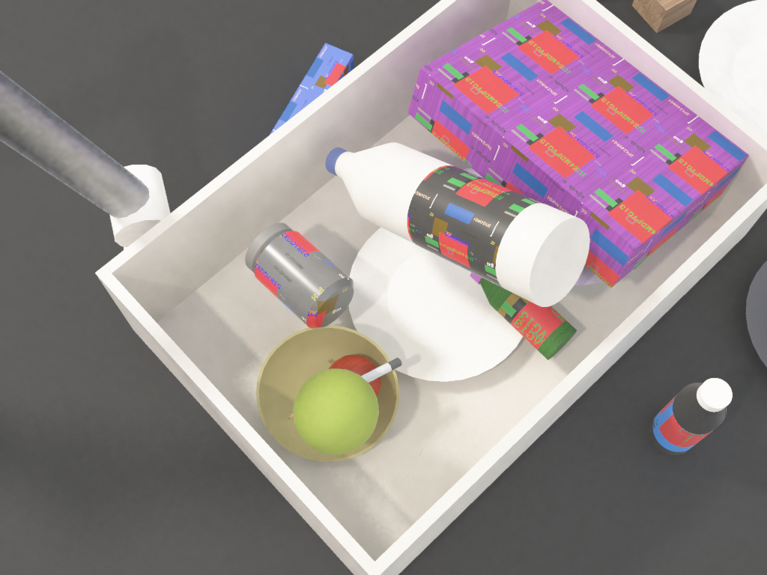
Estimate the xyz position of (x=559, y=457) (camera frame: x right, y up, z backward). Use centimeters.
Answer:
(19.1, -18.5, -109.9)

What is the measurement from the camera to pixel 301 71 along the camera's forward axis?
4.204 ft

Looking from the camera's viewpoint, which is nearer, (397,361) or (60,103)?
(397,361)

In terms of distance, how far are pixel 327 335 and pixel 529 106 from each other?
0.319 m

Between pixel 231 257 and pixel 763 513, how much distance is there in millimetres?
649

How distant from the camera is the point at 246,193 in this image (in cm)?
108.2

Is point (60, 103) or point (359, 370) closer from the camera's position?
point (359, 370)

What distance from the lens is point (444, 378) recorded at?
3.633 feet

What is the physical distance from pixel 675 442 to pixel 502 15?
0.552 metres

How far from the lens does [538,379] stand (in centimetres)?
112.9

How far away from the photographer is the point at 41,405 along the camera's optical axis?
1118 mm

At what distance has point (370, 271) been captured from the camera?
45.74 inches

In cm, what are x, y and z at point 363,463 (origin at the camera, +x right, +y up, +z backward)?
(-2.1, -19.0, -109.3)

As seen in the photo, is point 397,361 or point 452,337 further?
point 452,337

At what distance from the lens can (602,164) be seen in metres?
1.023

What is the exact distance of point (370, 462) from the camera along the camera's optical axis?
1093 mm

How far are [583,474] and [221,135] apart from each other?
0.589 meters

